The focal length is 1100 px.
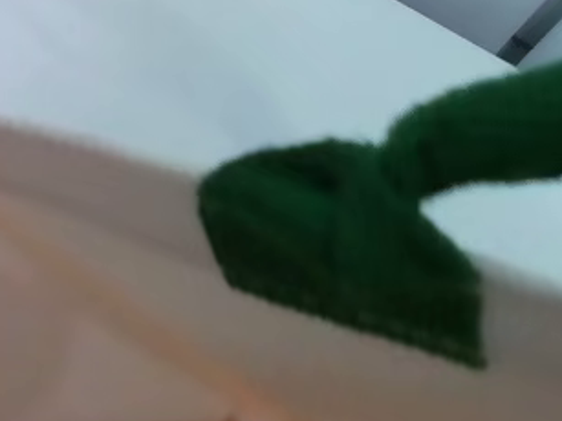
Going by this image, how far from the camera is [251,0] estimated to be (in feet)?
1.825

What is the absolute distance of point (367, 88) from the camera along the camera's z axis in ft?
1.858

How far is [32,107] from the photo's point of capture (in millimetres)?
411

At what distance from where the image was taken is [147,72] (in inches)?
18.28

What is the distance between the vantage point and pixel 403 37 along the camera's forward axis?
0.631m

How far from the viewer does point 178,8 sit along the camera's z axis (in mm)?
513

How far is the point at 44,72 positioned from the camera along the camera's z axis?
1.402 feet

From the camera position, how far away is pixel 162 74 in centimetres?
46.8

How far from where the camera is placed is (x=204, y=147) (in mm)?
452
